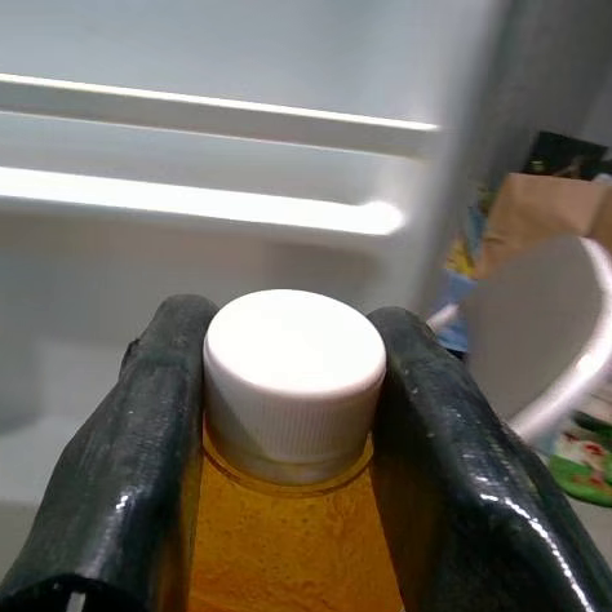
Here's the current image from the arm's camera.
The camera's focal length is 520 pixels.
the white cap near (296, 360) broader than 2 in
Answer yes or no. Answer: no
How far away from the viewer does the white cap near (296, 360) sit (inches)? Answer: 3.0 in
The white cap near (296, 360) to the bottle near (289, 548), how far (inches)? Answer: 1.2 in
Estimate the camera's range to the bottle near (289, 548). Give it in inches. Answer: 3.3 in
